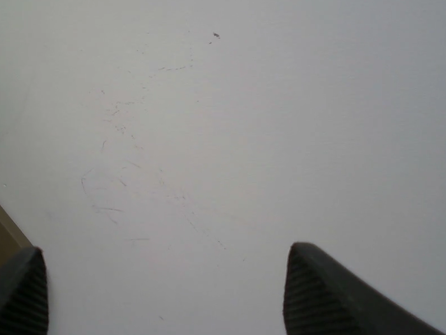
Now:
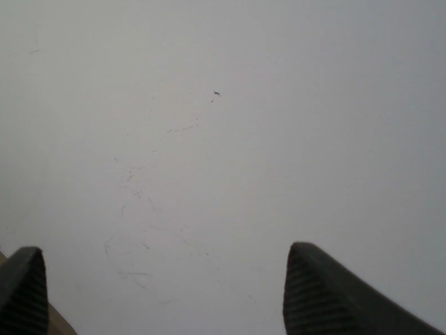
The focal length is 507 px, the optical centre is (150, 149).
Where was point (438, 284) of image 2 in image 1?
[404, 250]
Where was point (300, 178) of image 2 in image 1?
[286, 132]
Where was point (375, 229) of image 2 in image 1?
[352, 190]
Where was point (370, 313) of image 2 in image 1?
on the gripper
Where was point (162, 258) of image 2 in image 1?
[137, 196]
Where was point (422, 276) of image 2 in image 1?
[390, 240]
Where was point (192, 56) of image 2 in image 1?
out of view
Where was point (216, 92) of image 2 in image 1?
[215, 34]
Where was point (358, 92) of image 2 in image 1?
[359, 51]
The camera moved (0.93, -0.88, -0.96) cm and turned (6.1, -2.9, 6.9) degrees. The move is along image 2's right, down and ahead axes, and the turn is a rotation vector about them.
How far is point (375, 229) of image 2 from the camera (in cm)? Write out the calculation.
In image 1: (352, 190)
Lens distortion: small
Without the rotation = (352, 190) rotated by (-6.1, 2.9, -6.9) degrees = (392, 219)
Parallax in x = 392 - 375 = 17 px
Pixels from centre = 392 - 150 = 242 px
Depth = (focal length * move right - pixels from centre * move ahead) / parallax = (507 * 0.93 - 242 * (-0.96)) / 17 = (471.51 - (-232.32)) / 17 = 703.83 / 17 = 41.4 cm
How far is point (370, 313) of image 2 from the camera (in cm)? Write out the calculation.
In image 1: it moves with the camera, so can't triangulate
Depth by eye ≈ 8.4 cm
